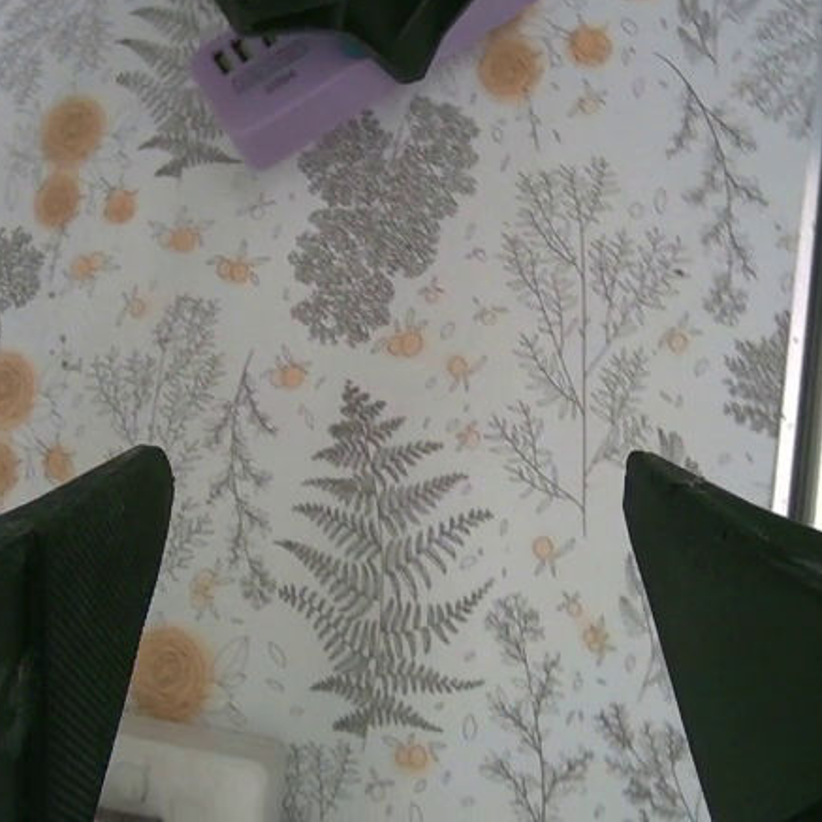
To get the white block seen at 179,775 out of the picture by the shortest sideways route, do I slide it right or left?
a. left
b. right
a.

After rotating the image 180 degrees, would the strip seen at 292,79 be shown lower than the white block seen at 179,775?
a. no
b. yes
b.

